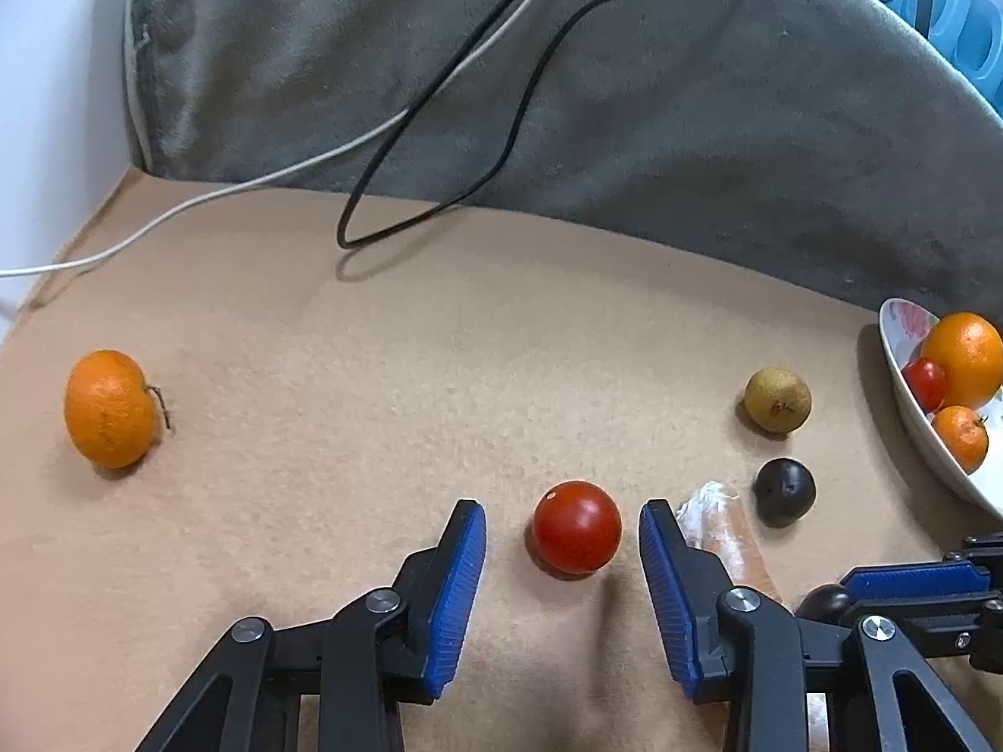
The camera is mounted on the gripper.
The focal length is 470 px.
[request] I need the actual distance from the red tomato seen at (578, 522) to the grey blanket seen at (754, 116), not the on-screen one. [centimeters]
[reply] 21 centimeters
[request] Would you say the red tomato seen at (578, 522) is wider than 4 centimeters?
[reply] no
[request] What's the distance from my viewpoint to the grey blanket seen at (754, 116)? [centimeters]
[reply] 19 centimeters
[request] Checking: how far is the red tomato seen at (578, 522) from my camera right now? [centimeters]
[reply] 12 centimeters
